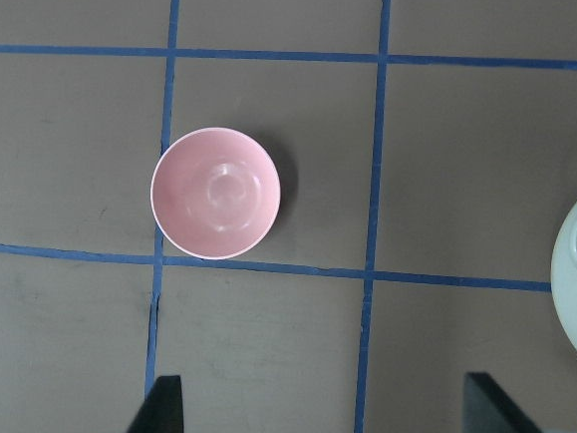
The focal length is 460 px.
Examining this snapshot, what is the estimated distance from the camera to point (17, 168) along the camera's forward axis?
54.9 centimetres

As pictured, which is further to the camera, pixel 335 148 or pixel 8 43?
pixel 8 43

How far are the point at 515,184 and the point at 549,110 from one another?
3.41 inches

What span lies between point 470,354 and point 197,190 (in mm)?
350

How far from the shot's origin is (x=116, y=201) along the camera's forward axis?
53.8cm

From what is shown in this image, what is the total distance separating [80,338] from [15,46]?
35.8 centimetres

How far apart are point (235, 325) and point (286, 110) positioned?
9.88 inches

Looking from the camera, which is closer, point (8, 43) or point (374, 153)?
point (374, 153)

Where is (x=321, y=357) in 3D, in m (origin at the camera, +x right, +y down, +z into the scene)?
(0.037, 0.158, 0.515)

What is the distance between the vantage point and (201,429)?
1.731 ft

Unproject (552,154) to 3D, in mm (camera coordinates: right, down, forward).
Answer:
(283, -67, 494)

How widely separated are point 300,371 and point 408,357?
0.120 meters

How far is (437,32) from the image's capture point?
1.658ft

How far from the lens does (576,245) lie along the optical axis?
1.277 ft

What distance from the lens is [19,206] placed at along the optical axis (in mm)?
549

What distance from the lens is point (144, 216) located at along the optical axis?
21.05 inches

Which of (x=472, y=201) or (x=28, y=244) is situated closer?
(x=472, y=201)

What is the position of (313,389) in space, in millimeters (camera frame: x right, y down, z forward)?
(28, 194, 516)

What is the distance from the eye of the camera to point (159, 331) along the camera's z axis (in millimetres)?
533

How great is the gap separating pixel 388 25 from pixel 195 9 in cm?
21.9

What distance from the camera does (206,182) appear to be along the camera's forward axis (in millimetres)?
520
